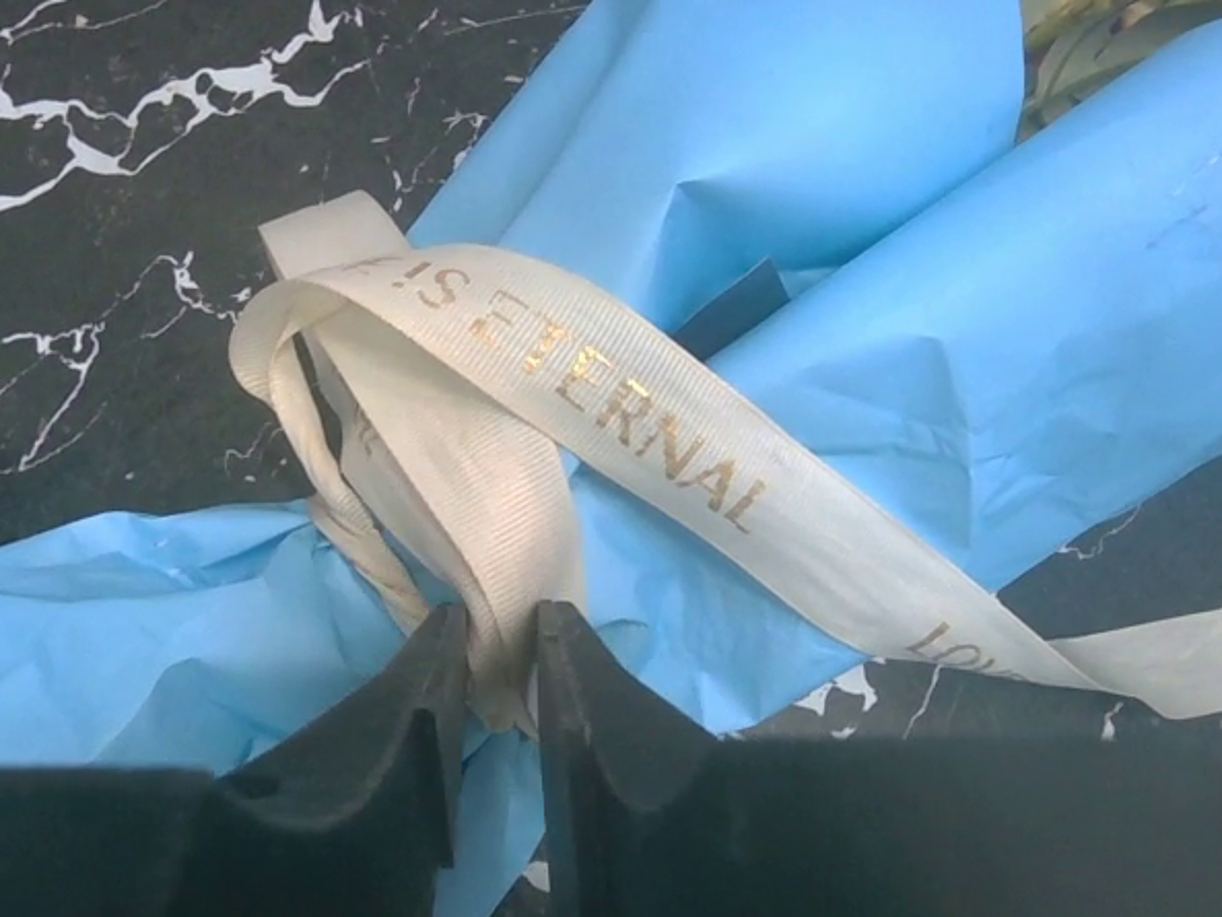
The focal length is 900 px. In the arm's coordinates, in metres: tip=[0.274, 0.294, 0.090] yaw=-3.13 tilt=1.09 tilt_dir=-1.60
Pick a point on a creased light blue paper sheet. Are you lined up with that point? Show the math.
Creased light blue paper sheet: pixel (1097, 299)
Spot straight below the gripper: (458, 639)
Offset right in the image ~ 0.099 m
Offset up in the image ~ 0.045 m
Image right, in the arm's axes = (cos(yaw), sin(yaw)) = (cos(-3.13), sin(-3.13)) = (-1.000, -0.012)
Image up, in the arm's axes = (-sin(yaw), cos(yaw)) = (0.012, -1.000)
Move = offset right * image right + offset up * image up = 0.099 * (-1.000, -0.012) + 0.045 * (0.012, -1.000) = (-0.098, -0.046) m
New position = tip + move = (0.274, 0.294) + (-0.098, -0.046) = (0.176, 0.248) m
Distance to move = sqrt((-0.098)**2 + (-0.046)**2) = 0.108 m
Lined up (within 0.02 m)? 0.108 >= 0.02, so no
